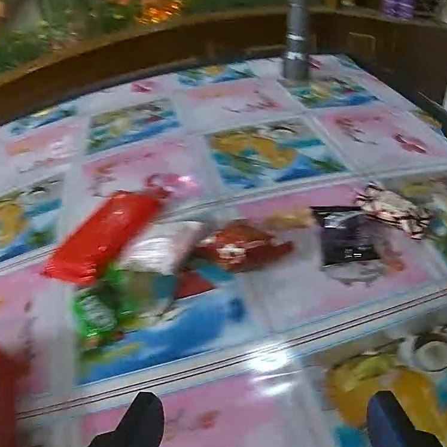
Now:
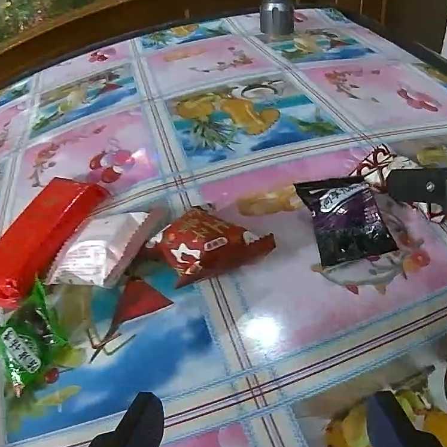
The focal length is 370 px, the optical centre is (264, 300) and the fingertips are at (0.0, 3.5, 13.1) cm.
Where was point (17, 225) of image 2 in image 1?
[89, 225]
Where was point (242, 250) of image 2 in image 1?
[270, 251]
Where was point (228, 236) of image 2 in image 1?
[263, 239]
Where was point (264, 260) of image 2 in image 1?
[284, 259]
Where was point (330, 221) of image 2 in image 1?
[333, 234]
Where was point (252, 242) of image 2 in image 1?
[278, 245]
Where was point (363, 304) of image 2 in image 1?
[354, 294]
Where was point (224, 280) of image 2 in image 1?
[255, 273]
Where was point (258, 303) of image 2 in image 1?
[279, 289]
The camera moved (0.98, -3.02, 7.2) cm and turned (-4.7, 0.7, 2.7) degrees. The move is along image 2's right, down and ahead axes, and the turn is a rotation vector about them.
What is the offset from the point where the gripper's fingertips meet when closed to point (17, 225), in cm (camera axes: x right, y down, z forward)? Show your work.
In image 1: (89, 225)
Lens distortion: too large to triangulate
Estimated depth: about 20.2 cm
Right of the camera: about -16.4 cm
Down from the camera: about -5.0 cm
Offset = (right, down, depth) - fingertips = (-16.4, -5.0, 20.2) - (0.0, 3.5, 13.1) = (-16.4, -8.5, 7.1) cm
Would the fingertips close on that exact spot? no
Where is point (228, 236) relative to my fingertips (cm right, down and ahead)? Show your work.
In image 1: (263, 239)
Lens distortion: small
With the camera's turn undone = (263, 239) rotated by (4.7, -0.7, -2.7) degrees = (255, 208)
Parallax in y = 208 - 236 = -28 px
Pixels from centre = 208 - 300 = -92 px
Depth = (focal length * move down - pixels from centre * move ahead) / parallax = (370 * (-3.02) - (-92) * 7.2) / (-28) = (-1117.4 - (-662.4)) / (-28) = -455 / (-28) = 16.2 cm
Right of the camera = (x - centre x) * depth / focal length = (228 - 264) * 16.2 / 370 = -1.6 cm
Down from the camera = (y - centre y) * depth / focal length = (236 - 300) * 16.2 / 370 = -2.8 cm
Offset = (right, down, depth) - fingertips = (-1.6, -2.8, 16.2) - (0.0, 3.5, 13.1) = (-1.6, -6.3, 3.1) cm
Would the fingertips close on that exact spot? no
